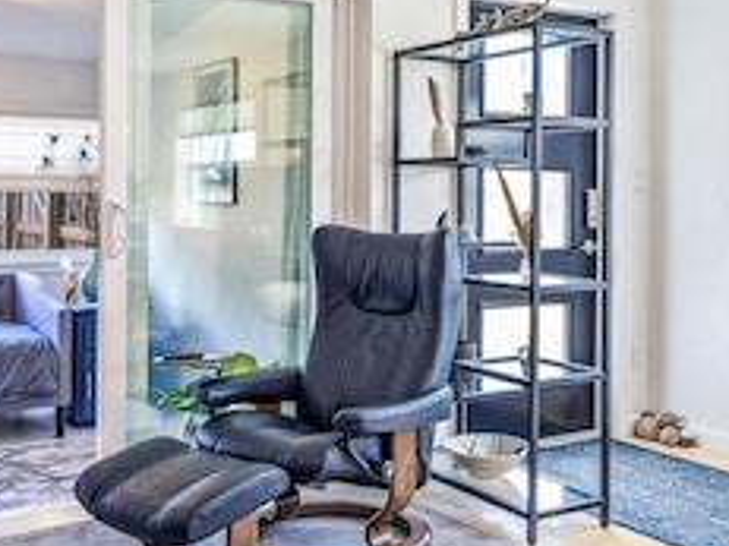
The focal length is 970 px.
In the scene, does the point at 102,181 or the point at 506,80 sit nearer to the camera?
the point at 102,181

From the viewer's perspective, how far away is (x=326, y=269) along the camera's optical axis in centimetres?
358

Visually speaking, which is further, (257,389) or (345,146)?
(345,146)

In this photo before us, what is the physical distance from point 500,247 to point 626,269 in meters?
0.83

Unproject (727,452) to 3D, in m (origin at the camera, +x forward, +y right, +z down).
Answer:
(4.53, 1.67, 0.82)

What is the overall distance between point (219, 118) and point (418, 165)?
2.79ft

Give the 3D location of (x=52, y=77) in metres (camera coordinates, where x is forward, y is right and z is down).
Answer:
(7.21, -2.33, -1.47)

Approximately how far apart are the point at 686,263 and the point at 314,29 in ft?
7.05

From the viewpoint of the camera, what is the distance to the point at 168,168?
12.3 ft

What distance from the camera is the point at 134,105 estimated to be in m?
3.62

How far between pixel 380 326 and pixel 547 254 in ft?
4.91

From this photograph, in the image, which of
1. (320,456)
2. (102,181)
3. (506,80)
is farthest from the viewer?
(506,80)

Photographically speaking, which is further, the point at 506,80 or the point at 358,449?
the point at 506,80

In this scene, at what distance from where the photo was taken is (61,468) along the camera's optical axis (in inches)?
170

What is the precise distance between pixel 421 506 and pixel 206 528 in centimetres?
137

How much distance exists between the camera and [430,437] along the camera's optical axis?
3.53m

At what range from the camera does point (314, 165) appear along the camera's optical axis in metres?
4.04

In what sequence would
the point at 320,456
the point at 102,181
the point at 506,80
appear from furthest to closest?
the point at 506,80 → the point at 102,181 → the point at 320,456

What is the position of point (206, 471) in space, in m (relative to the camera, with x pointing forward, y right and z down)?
(2.71, -0.43, 0.53)

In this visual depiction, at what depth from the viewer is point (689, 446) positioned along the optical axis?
4642 mm

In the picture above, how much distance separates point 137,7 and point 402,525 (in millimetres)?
2093

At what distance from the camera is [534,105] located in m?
3.31

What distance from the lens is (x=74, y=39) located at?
6509 mm
